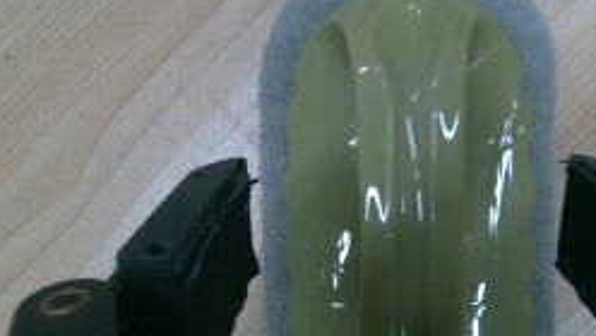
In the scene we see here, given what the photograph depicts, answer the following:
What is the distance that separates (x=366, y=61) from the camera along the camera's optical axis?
0.110m

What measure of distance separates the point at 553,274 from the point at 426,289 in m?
0.067

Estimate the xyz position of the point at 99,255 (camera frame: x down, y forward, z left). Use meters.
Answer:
(0.029, 0.178, 0.064)

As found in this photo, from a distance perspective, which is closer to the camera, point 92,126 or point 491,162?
point 491,162

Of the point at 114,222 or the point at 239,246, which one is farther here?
the point at 114,222

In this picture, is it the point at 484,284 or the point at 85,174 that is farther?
the point at 85,174

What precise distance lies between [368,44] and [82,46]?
10.9cm

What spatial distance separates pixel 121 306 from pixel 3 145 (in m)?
0.136

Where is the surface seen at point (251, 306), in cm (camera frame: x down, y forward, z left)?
(4.3, 16.7, 1.4)

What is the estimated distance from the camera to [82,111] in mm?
178

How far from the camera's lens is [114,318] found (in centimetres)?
6.7

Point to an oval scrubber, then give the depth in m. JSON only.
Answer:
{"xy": [409, 104], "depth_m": 0.107}

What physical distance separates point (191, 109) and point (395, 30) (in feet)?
0.272

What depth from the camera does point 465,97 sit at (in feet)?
0.348

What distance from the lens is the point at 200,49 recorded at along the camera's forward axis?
17.1 cm

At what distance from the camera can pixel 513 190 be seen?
11.2cm

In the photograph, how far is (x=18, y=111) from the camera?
7.19 inches

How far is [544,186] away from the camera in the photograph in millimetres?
146
